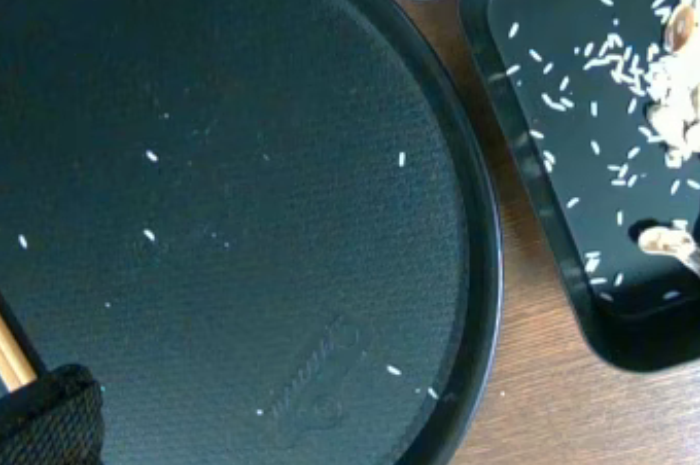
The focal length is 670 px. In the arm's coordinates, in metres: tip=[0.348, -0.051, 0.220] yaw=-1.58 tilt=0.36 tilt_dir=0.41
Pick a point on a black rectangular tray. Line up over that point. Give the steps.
Black rectangular tray: pixel (653, 322)
Spot straight below the gripper: (490, 190)
Gap right in the image ≈ 0.076 m
Gap up in the image ≈ -0.060 m
Image right, in the arm's axes = (cos(yaw), sin(yaw)) = (cos(-1.58), sin(-1.58)) = (-0.009, -1.000)
Image up, in the arm's axes = (-sin(yaw), cos(yaw)) = (1.000, -0.009)
Move = gap right · image right + gap up · image up = 0.076 · (-0.009, -1.000) + (-0.060) · (1.000, -0.009) = (-0.061, -0.075) m
Target = tip + move = (0.348, -0.051) + (-0.061, -0.075) = (0.287, -0.126) m
Distance to move = √((-0.061)² + (-0.075)²) = 0.097 m
Lined up already (within 0.02 m)? 0.097 ≥ 0.02, so no
